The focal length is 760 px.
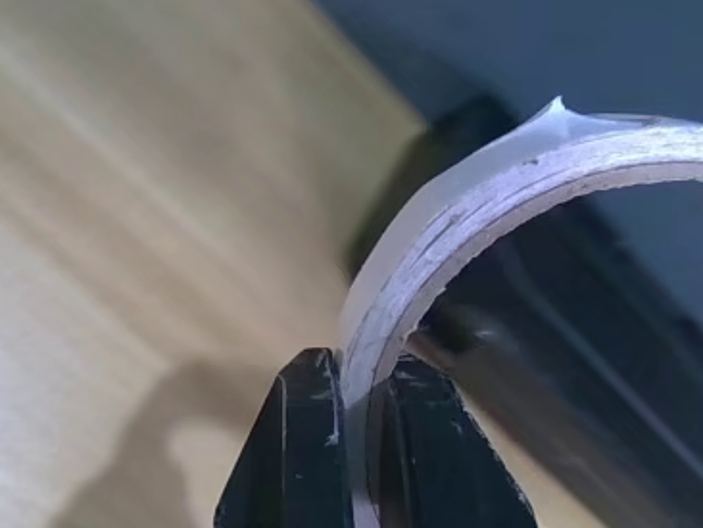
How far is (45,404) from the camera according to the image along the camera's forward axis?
0.16 metres

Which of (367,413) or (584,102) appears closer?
(367,413)

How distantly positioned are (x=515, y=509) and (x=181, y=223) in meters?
0.13

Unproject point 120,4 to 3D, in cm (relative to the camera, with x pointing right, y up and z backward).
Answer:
(-6.2, 7.0, -20.7)

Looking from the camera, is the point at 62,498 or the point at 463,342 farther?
the point at 463,342

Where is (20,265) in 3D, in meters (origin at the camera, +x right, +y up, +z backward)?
(-0.075, 0.000, -0.167)

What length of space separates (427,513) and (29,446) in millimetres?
106

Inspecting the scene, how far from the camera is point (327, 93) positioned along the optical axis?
0.24m

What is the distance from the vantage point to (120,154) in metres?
0.19

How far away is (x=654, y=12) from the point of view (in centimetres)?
22.0

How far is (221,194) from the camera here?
20.6 cm

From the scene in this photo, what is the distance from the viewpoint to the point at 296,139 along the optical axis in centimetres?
22.9

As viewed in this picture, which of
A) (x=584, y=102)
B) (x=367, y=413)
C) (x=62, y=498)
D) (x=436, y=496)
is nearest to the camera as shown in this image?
(x=436, y=496)

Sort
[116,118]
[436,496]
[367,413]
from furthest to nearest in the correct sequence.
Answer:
[116,118] → [367,413] → [436,496]

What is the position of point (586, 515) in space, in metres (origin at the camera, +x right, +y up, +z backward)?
(0.080, -0.086, -0.258)

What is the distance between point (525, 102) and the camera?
252 mm

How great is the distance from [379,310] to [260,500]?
34 millimetres

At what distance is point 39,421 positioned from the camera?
15.8cm

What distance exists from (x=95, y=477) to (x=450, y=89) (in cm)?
16.8

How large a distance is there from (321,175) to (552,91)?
0.255ft

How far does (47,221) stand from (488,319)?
120mm

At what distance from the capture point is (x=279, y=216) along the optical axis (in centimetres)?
21.6

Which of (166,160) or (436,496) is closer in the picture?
(436,496)
